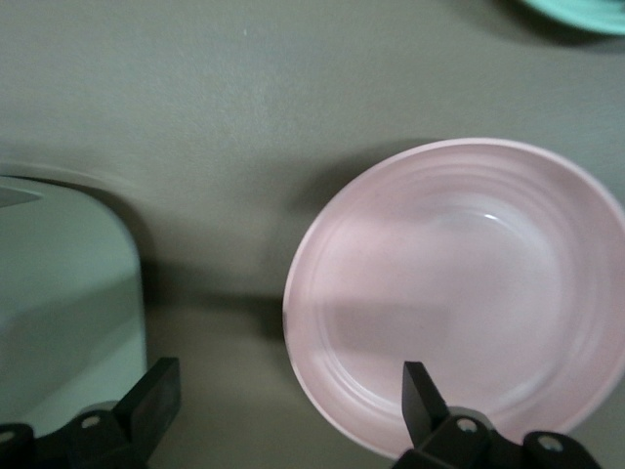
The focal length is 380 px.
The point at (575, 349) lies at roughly 23.1 centimetres from the camera.
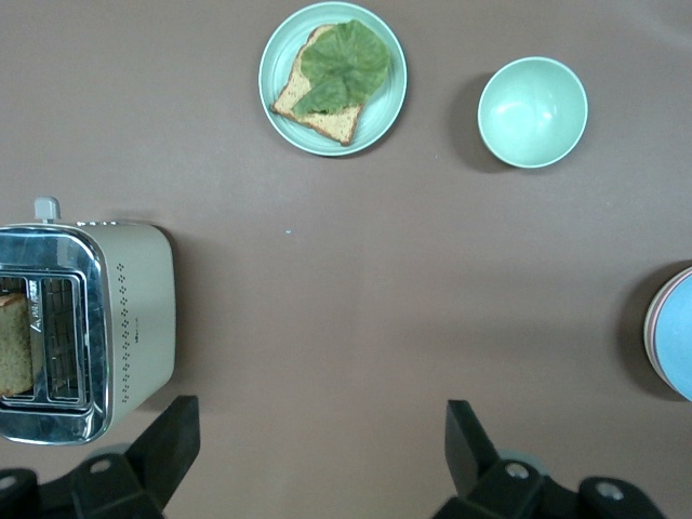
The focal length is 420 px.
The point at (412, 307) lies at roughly 60.6 centimetres from the camera.
